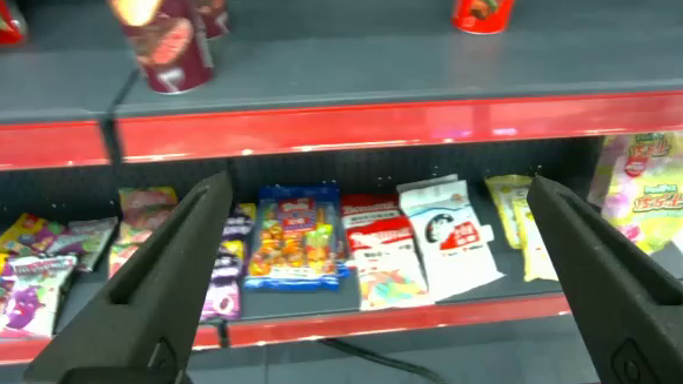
which of the maroon can at pixel (166, 40) and the surface at (325, 296) does the camera see from farther away
Answer:
The surface at (325, 296).
What's the depth of the surface at (129, 181) in this frame? (Unit: mm)
Answer:
805 mm.
quick check: the surface at (540, 48) or the surface at (119, 116) closer to cam?
Answer:
The surface at (119, 116).
Let me check the distance from the maroon can at pixel (166, 40) to the surface at (514, 308). (Unit: mm)
Answer:
676 mm.
Depth order question: does the surface at (477, 58) come after the surface at (514, 308) going away from the camera?
Answer:
Nope.
What's the distance from my viewpoint to the surface at (479, 294)? (Unit: mm)
Answer:
681 mm.
Distance between the surface at (479, 294) and the surface at (540, 48) please
(Unit: mm)
Answer:
423 mm.
How far are the surface at (119, 116) and the surface at (129, 181) from each other? (Unit: mm)
Answer:
497 mm.
